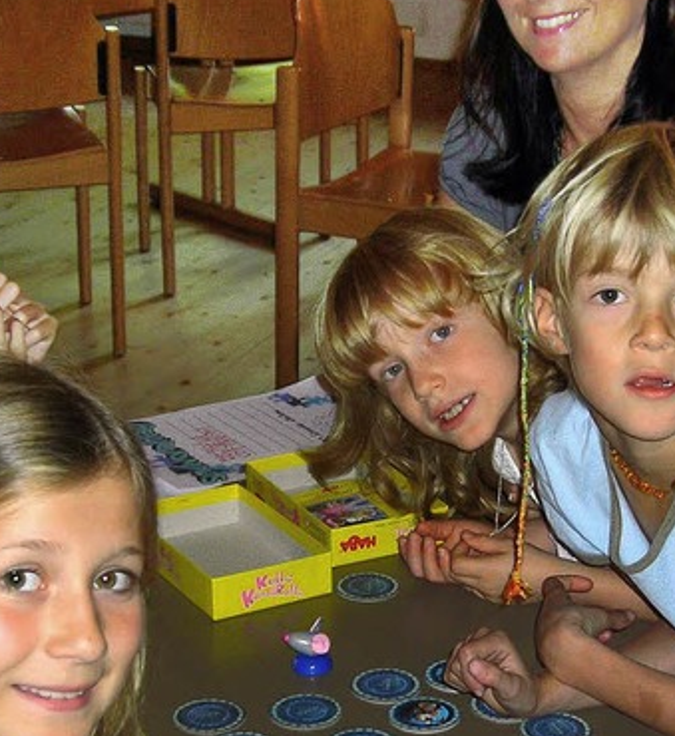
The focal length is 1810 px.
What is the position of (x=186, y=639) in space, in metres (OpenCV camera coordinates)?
(-0.13, 0.22, 1.49)

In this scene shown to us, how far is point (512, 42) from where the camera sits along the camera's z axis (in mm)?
2137

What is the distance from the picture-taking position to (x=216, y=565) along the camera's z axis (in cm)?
161

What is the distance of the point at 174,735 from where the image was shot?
4.39ft

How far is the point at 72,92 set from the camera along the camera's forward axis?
402 centimetres

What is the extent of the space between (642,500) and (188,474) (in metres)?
0.52

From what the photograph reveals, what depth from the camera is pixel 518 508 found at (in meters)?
1.67

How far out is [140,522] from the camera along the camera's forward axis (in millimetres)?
1150

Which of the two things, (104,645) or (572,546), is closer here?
(104,645)

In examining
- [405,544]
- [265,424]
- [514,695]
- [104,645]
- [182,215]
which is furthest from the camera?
[182,215]

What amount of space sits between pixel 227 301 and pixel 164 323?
0.75ft

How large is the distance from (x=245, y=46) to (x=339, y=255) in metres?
0.72

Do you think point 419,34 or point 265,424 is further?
point 419,34

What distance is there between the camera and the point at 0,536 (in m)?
1.08

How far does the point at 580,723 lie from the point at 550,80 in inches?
39.8

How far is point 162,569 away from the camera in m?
1.60

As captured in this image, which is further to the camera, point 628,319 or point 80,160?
point 80,160

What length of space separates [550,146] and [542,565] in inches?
27.8

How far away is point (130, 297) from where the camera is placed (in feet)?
15.2

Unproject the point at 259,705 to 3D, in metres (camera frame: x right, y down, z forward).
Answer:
(-0.06, 0.26, 1.38)

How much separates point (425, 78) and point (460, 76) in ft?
15.2

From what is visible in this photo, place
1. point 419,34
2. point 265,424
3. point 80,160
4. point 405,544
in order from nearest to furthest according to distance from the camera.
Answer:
point 405,544, point 265,424, point 80,160, point 419,34

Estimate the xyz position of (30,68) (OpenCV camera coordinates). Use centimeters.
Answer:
(-66, -64, 392)
